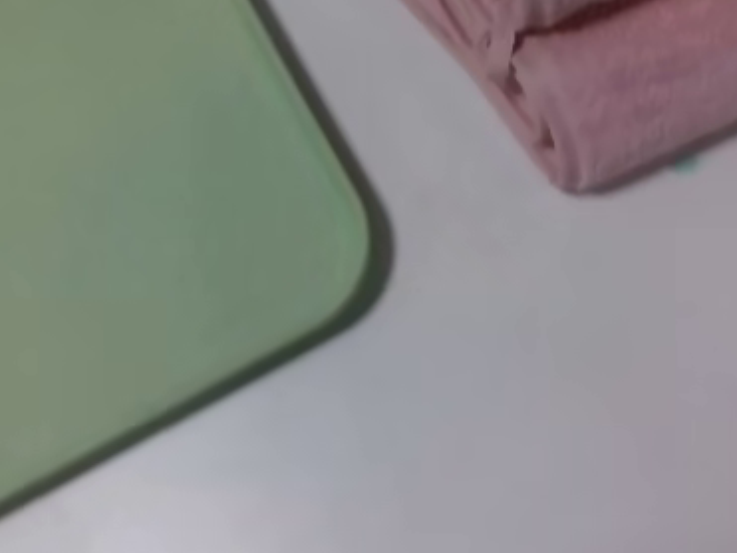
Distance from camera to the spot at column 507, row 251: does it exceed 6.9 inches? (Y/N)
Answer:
Y
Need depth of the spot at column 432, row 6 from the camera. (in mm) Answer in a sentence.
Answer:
In this image, the depth of the spot at column 432, row 6 is roughly 427 millimetres.
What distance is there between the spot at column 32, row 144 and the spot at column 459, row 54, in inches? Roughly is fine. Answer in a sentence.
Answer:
Taking depth into account, the spot at column 32, row 144 and the spot at column 459, row 54 are 6 inches apart.
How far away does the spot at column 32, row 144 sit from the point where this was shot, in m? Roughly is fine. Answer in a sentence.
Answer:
Relative to the camera, the spot at column 32, row 144 sits at a depth of 0.45 metres.
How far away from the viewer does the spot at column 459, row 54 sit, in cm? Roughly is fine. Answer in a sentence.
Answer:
The range from the camera to the spot at column 459, row 54 is 42 centimetres.
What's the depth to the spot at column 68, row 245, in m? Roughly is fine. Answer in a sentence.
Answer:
The spot at column 68, row 245 is at a depth of 0.43 metres.
